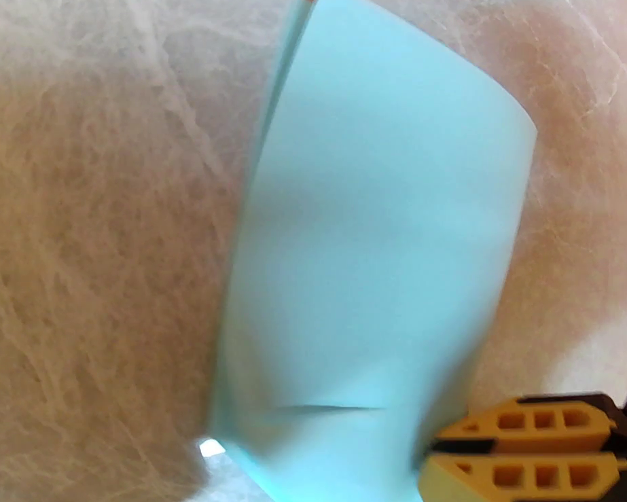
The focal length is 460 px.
depth of pixel 545,45 0.164 metres
depth of pixel 17,478 0.069 metres
depth of pixel 593,87 0.199 metres
depth of pixel 60,56 0.069 metres
depth of pixel 574,151 0.186 metres
depth of pixel 251,280 0.098 metres
